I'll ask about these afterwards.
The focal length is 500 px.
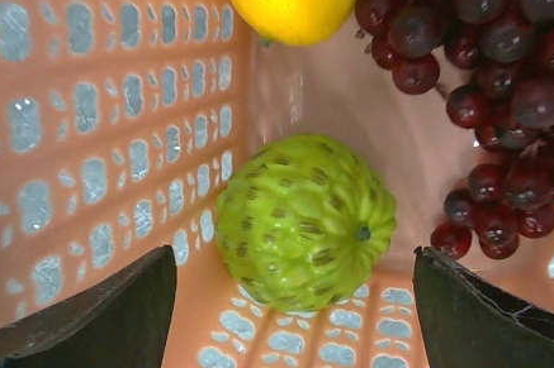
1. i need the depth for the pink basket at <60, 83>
5.1 inches
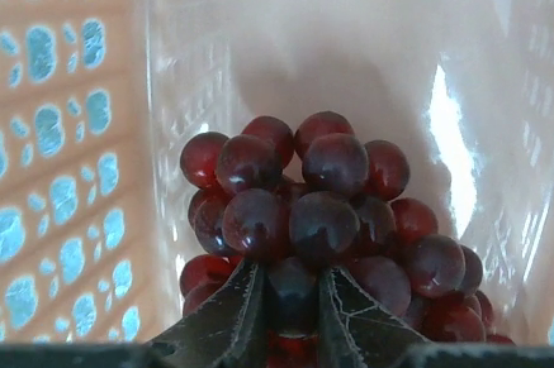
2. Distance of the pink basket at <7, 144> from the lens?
4.9 inches
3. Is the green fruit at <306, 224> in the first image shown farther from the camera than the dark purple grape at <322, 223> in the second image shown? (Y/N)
Y
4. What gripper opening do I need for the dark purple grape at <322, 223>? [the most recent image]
0.7 inches
